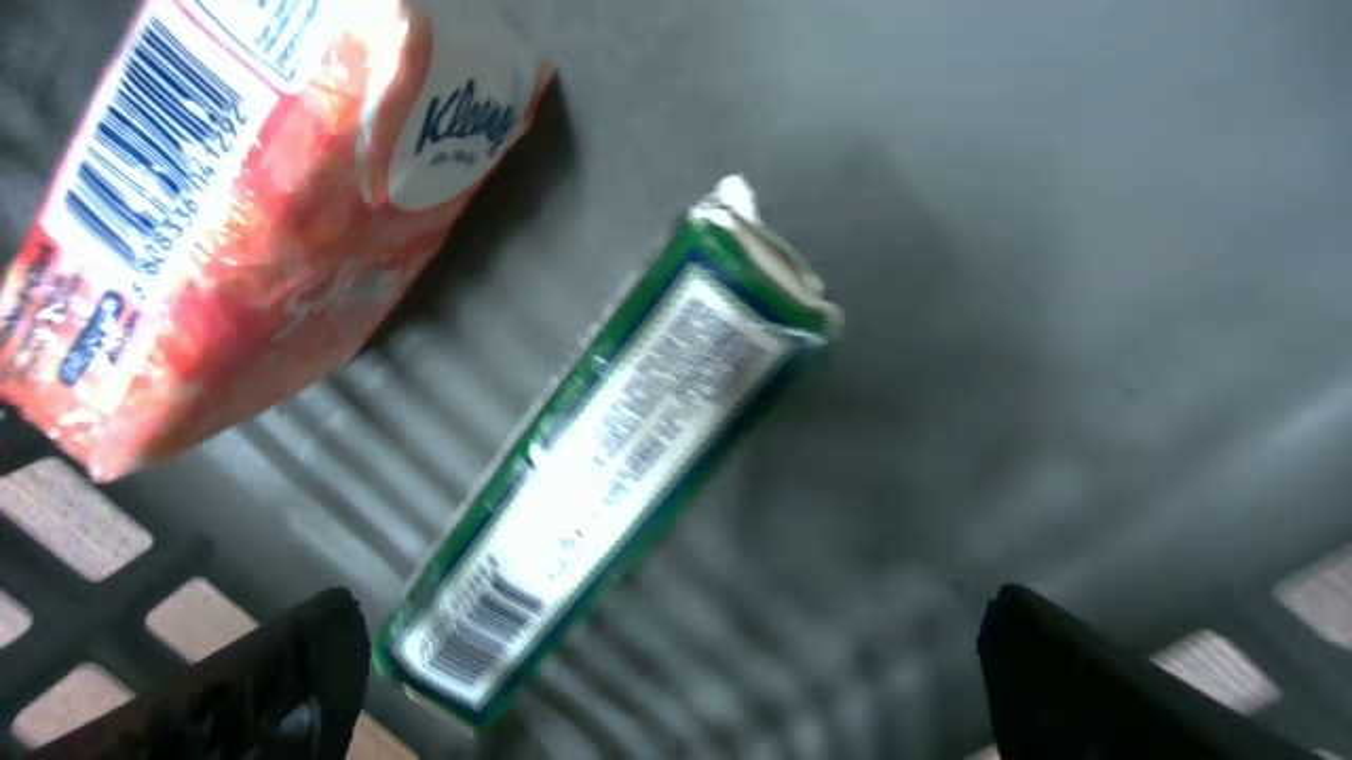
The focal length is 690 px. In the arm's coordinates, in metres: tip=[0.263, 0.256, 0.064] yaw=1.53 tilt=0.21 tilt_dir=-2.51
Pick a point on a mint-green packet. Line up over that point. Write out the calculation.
Mint-green packet: at (491, 592)
Going straight down, the gripper lands at: (701, 488)
Offset right in the image ~ -0.030 m
Offset up in the image ~ -0.003 m
Image right, in the arm's axes = (cos(yaw), sin(yaw)) = (cos(1.53), sin(1.53)) = (0.041, 0.999)
Image up, in the arm's axes = (-sin(yaw), cos(yaw)) = (-0.999, 0.041)
Move = offset right * image right + offset up * image up = -0.030 * (0.041, 0.999) + (-0.003) * (-0.999, 0.041) = (0.002, -0.030) m
New position = tip + move = (0.263, 0.256) + (0.002, -0.030) = (0.265, 0.226) m
Length of the move = sqrt(0.002**2 + (-0.030)**2) = 0.030 m
Lined up to begin with (within 0.02 m)? 0.030 >= 0.02, so no
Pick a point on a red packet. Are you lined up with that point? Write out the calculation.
Red packet: at (298, 129)
Going straight down, the gripper lands at: (701, 488)
Offset right in the image ~ -0.039 m
Offset up in the image ~ 0.064 m
Image right, in the arm's axes = (cos(yaw), sin(yaw)) = (cos(1.53), sin(1.53)) = (0.041, 0.999)
Image up, in the arm's axes = (-sin(yaw), cos(yaw)) = (-0.999, 0.041)
Move = offset right * image right + offset up * image up = -0.039 * (0.041, 0.999) + 0.064 * (-0.999, 0.041) = (-0.066, -0.036) m
New position = tip + move = (0.263, 0.256) + (-0.066, -0.036) = (0.197, 0.220) m
Length of the move = sqrt((-0.066)**2 + (-0.036)**2) = 0.075 m
Lined up (within 0.02 m)? 0.075 >= 0.02, so no
